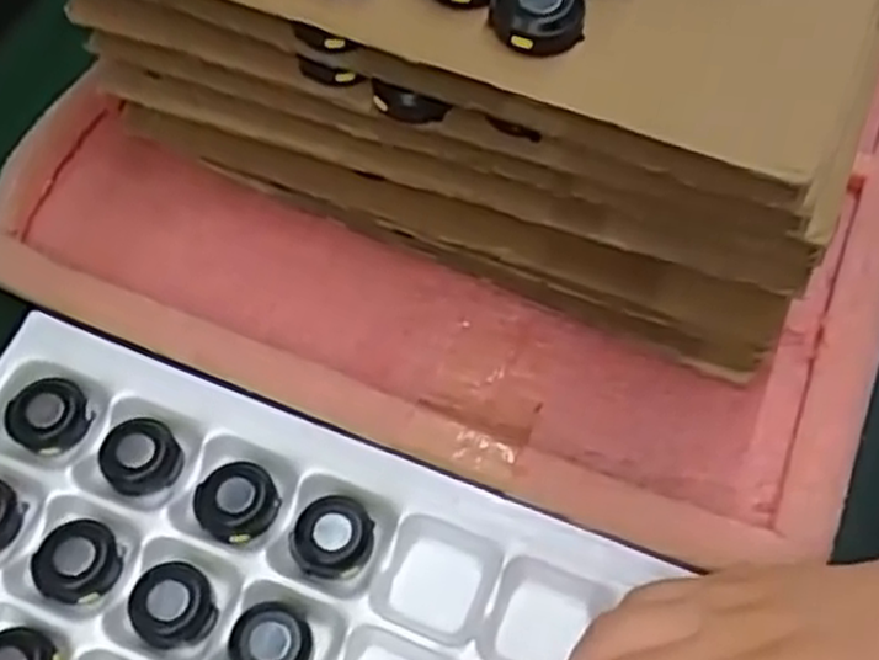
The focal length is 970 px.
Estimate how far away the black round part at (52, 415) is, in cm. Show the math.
Opposite edges: (4, 415), (89, 415)
True size ≈ 3.4 cm
Size in the image = 89 - 4 = 85 px
Depth = focal length × true size / size in the image = 970 × 3.4 / 85 = 38.8 cm
